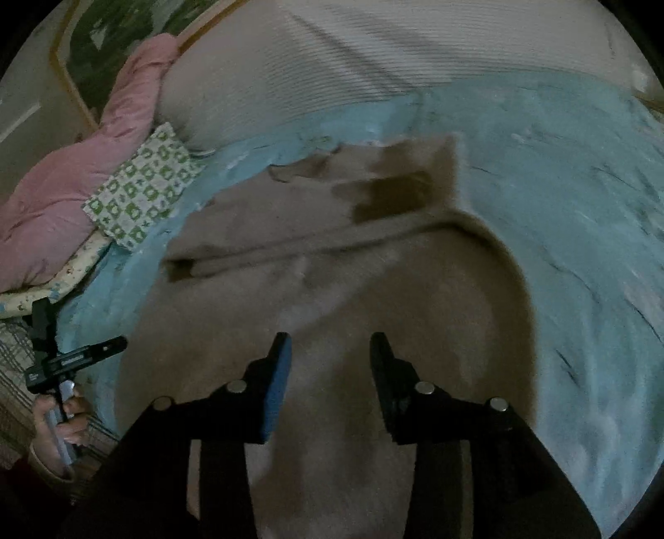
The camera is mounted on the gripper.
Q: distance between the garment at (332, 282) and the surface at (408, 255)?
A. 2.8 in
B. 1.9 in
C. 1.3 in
A
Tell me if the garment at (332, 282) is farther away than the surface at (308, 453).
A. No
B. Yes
B
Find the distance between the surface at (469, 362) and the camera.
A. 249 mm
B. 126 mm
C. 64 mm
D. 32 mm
B
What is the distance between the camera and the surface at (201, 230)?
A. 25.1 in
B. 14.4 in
B
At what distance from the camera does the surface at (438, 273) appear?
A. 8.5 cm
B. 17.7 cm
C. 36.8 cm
B
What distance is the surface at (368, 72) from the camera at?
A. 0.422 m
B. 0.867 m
A
